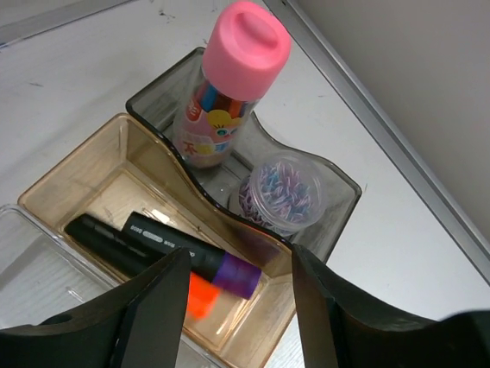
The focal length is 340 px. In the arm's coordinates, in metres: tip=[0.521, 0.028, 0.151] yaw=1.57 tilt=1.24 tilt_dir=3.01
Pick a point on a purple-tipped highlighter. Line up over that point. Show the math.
Purple-tipped highlighter: at (208, 257)
Where the gripper would land: (192, 286)
Error right in the picture: about 0.007 m
Error up in the picture: about 0.019 m
Picture right, in the arm's axes = (cos(yaw), sin(yaw)) = (cos(1.57), sin(1.57)) = (0.001, 1.000)
Picture up, in the arm's axes = (-sin(yaw), cos(yaw)) = (-1.000, 0.001)
Move = error right * picture right + error up * picture up = 0.007 * (0.001, 1.000) + 0.019 * (-1.000, 0.001) = (-0.019, 0.007) m
Goal = tip + move = (0.521, 0.028) + (-0.019, 0.007) = (0.502, 0.035) m
Distance to move = sqrt((-0.019)^2 + 0.007^2) = 0.02025 m
Lined up before the move (within 0.02 m)? 0.02025 >= 0.02, so no
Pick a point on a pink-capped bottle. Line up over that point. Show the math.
Pink-capped bottle: at (231, 82)
Where the gripper would land: (192, 286)
Error right in the picture: about -0.004 m
Error up in the picture: about 0.094 m
Picture right, in the arm's axes = (cos(yaw), sin(yaw)) = (cos(1.57), sin(1.57)) = (0.001, 1.000)
Picture up, in the arm's axes = (-sin(yaw), cos(yaw)) = (-1.000, 0.001)
Move = error right * picture right + error up * picture up = -0.004 * (0.001, 1.000) + 0.094 * (-1.000, 0.001) = (-0.094, -0.004) m
Goal = tip + move = (0.521, 0.028) + (-0.094, -0.004) = (0.427, 0.024) m
Distance to move = sqrt((-0.094)^2 + (-0.004)^2) = 0.094 m
Lined up before the move (within 0.02 m)? 0.094 >= 0.02, so no
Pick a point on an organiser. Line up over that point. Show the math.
Organiser: at (70, 186)
Where the gripper would land: (192, 286)
Error right in the picture: about -0.086 m
Error up in the picture: about 0.053 m
Picture right, in the arm's axes = (cos(yaw), sin(yaw)) = (cos(1.57), sin(1.57)) = (0.001, 1.000)
Picture up, in the arm's axes = (-sin(yaw), cos(yaw)) = (-1.000, 0.001)
Move = error right * picture right + error up * picture up = -0.086 * (0.001, 1.000) + 0.053 * (-1.000, 0.001) = (-0.053, -0.086) m
Goal = tip + move = (0.521, 0.028) + (-0.053, -0.086) = (0.468, -0.058) m
Distance to move = sqrt((-0.053)^2 + (-0.086)^2) = 0.101 m
Lined up before the move (within 0.02 m)? 0.101 >= 0.02, so no
